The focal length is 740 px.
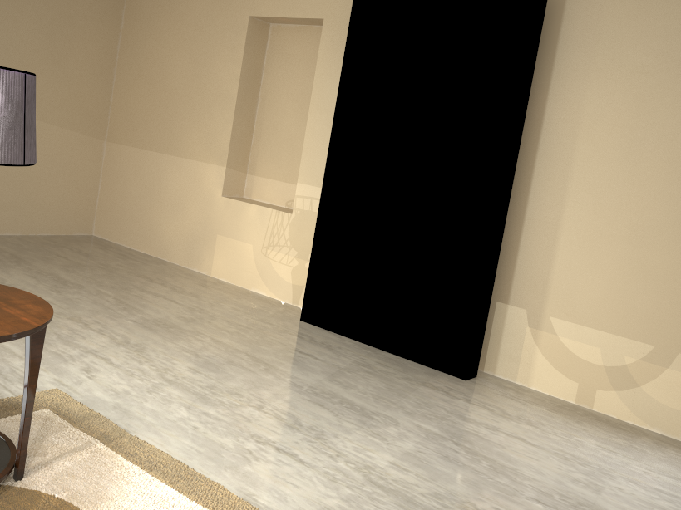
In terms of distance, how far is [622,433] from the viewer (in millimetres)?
3597

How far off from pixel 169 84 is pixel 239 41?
31.8 inches

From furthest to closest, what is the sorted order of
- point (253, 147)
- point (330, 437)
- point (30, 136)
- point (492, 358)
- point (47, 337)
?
point (253, 147) → point (492, 358) → point (47, 337) → point (330, 437) → point (30, 136)

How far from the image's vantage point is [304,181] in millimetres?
4965

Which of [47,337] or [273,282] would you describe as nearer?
[47,337]

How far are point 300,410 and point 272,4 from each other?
3.13 metres

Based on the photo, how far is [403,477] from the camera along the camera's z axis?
2.70 meters

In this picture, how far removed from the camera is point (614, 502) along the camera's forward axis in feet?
9.21

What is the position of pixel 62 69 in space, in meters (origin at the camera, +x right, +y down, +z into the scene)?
(-2.23, -1.49, 5.78)

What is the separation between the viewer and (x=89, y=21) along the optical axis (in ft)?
19.2

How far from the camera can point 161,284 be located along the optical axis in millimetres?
4996

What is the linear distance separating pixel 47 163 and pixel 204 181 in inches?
54.6

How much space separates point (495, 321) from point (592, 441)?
0.94 metres

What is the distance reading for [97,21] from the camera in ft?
19.4

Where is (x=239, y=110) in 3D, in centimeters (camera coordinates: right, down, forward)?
(-75, -107, 538)

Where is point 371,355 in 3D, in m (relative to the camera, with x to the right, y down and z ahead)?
(0.17, 0.56, 4.17)

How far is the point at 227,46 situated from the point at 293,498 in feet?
12.6

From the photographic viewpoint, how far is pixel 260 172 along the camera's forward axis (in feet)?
18.1

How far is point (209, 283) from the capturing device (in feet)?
17.3

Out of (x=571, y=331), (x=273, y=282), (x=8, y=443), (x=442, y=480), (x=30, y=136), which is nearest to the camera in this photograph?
(x=30, y=136)

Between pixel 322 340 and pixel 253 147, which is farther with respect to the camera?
pixel 253 147

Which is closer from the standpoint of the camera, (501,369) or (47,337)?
(47,337)

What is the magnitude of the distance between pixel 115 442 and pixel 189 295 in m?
2.34
